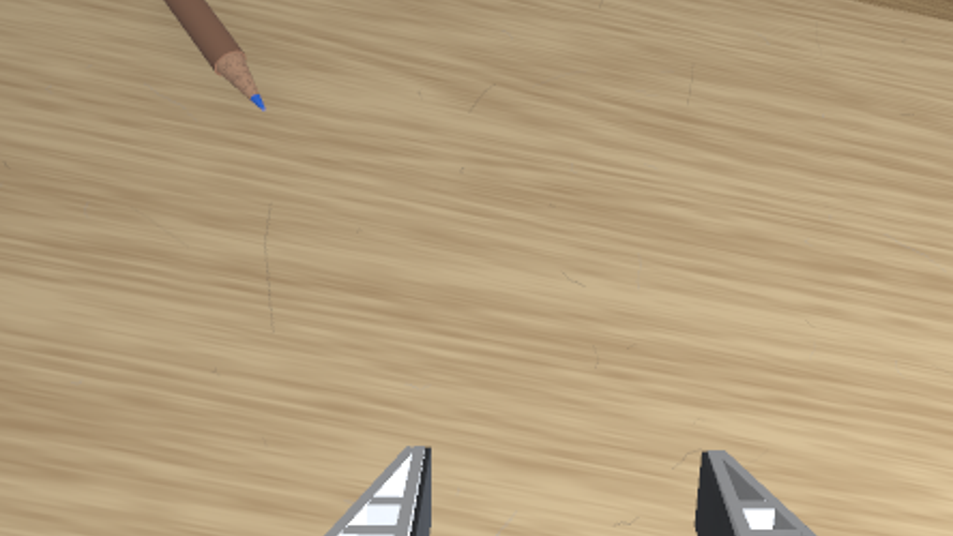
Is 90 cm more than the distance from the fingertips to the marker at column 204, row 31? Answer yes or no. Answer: Yes
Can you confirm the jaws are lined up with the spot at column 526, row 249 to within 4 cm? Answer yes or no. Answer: No
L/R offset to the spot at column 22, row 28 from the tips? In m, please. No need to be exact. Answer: It's 0.26 m to the left.
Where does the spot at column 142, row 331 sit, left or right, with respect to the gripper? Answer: Should be left.
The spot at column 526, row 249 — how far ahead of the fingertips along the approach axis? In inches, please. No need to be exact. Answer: Approx. 10 in.
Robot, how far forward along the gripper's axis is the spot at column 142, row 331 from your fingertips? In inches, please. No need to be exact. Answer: That'd be 8 in.
